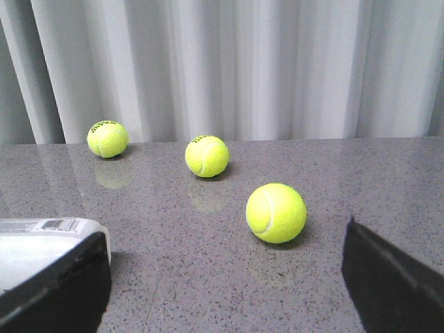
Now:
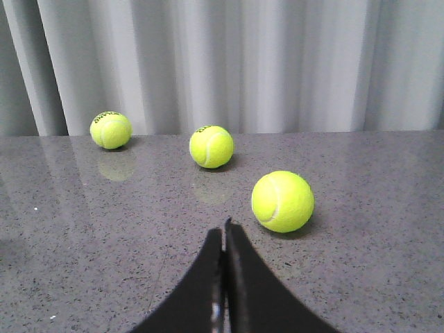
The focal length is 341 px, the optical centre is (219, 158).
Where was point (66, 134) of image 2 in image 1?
[63, 142]
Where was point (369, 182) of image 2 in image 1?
[360, 190]
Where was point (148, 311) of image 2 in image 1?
[146, 323]
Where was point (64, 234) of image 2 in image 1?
hidden
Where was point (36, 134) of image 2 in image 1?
[33, 142]
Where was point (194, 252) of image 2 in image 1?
[190, 264]
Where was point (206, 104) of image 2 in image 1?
[201, 112]
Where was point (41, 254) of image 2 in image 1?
hidden
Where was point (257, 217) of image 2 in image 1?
[252, 228]
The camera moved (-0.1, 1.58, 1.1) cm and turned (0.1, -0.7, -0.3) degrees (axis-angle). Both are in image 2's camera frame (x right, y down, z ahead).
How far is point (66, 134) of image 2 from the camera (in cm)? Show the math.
Same point in image 1: (63, 142)
Lens distortion: small
Without the rotation = (63, 142) rotated by (-0.1, 0.7, 0.3) degrees = (68, 142)
Shift in y = 142 - 134 = 8 px, too small to triangulate
Depth by eye ≈ 71.8 cm
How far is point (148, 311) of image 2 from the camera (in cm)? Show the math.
Same point in image 1: (146, 323)
Lens distortion: small
Without the rotation = (146, 323) rotated by (-0.1, 0.7, 0.3) degrees = (149, 323)
Shift in y = 323 - 311 = 12 px
Pixels from centre = 323 - 158 = 165 px
Depth = (focal length * move down - pixels from centre * move ahead) / shift = (341 * 1.58 - 165 * 1.1) / 12 = (538.78 - 181.5) / 12 = 357.28 / 12 = 29.8 cm
